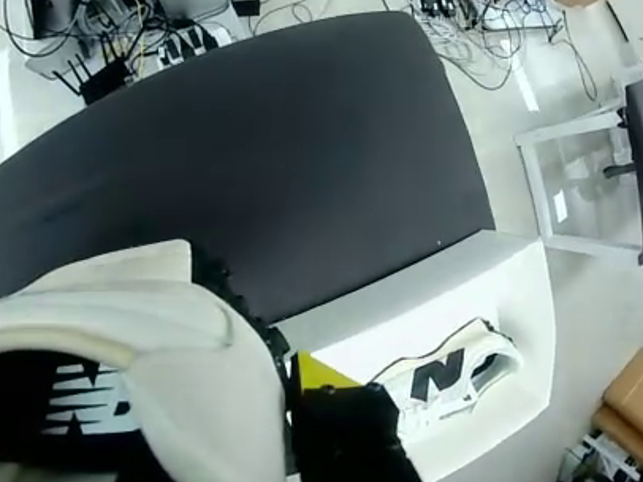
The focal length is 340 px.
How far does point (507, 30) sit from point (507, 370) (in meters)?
1.696

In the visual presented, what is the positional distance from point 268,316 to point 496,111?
144.0 cm

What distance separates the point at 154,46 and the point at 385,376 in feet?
4.021

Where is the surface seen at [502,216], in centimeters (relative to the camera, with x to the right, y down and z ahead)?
(84.6, -10.6, 138.2)

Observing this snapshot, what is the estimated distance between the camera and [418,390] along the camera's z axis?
450 millimetres

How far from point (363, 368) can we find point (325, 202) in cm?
26.1

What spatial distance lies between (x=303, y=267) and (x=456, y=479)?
5.913 ft

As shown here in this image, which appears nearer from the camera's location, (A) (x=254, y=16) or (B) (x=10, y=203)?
(B) (x=10, y=203)

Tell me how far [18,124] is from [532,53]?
257.3 centimetres

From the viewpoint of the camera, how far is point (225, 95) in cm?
42.2

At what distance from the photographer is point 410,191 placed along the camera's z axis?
481 millimetres

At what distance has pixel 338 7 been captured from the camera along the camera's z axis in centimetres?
116.3

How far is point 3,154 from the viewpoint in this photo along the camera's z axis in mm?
920

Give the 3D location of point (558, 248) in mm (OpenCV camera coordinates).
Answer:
(1168, 43, 1330)

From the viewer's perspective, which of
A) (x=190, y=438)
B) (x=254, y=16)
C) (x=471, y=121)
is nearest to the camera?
(x=190, y=438)

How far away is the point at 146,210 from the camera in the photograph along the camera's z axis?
0.418 metres

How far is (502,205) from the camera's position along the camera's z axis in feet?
4.517

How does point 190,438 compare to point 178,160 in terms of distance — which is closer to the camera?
point 190,438

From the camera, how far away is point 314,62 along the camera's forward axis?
0.439 metres

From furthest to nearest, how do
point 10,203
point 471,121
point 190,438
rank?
point 471,121
point 10,203
point 190,438

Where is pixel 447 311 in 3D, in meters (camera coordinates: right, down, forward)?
(0.207, 0.114, 0.508)

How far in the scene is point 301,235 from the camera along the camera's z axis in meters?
0.459

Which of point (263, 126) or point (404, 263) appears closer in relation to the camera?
point (263, 126)
